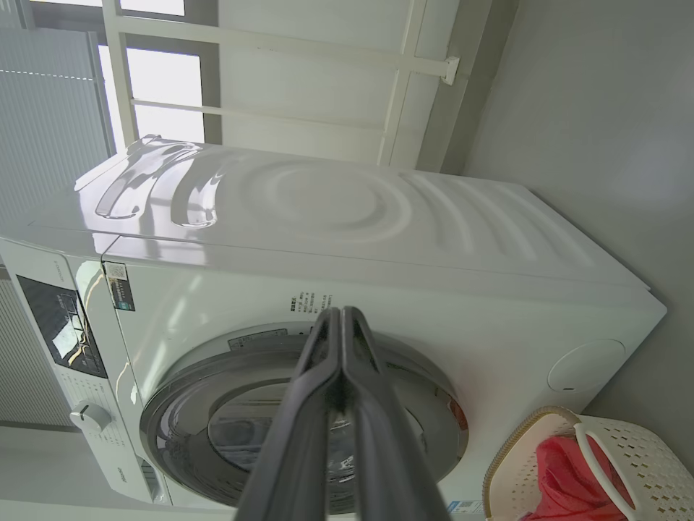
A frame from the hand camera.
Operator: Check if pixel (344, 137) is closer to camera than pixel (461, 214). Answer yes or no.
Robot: No
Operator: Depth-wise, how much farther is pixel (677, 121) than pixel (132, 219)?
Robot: About 3.0 in
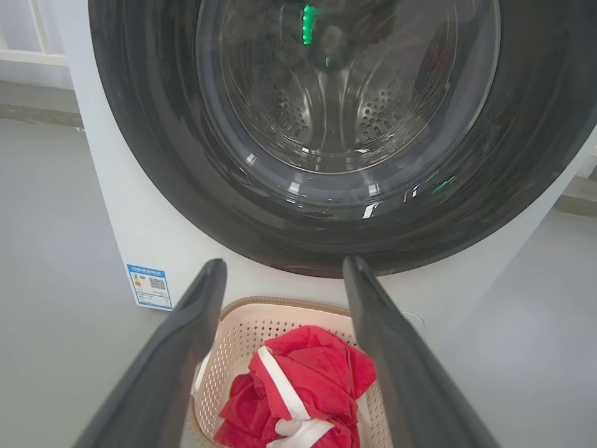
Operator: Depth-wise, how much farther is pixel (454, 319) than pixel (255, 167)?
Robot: About 3.3 in
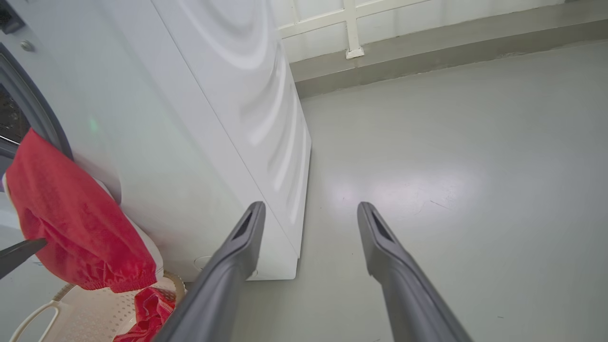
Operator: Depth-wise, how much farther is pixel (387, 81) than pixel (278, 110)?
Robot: About 19.4 in
